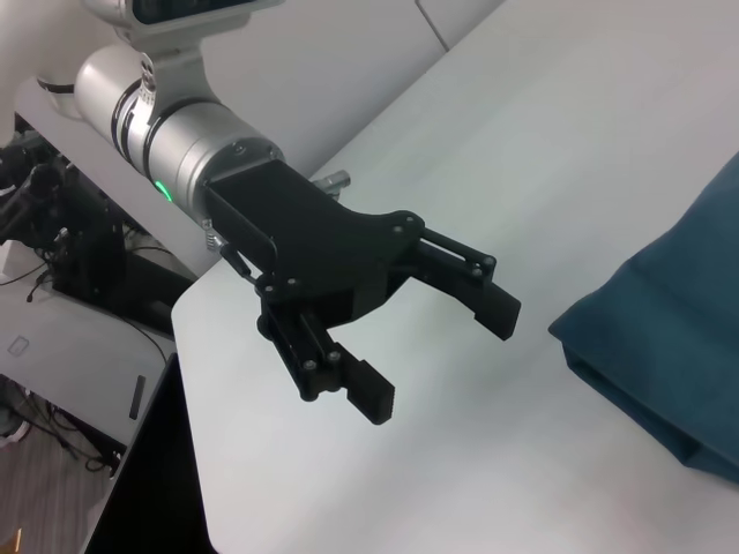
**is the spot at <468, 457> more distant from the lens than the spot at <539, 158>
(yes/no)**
No.

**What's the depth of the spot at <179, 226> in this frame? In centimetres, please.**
Approx. 82.2 centimeters.

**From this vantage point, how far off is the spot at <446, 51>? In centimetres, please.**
Approx. 80.5 centimeters.

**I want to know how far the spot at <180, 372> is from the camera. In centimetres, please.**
Approx. 71.9 centimeters.

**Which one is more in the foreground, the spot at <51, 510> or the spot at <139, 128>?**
The spot at <139, 128>.

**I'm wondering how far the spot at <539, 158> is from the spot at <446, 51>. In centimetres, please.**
Approx. 32.2 centimeters.

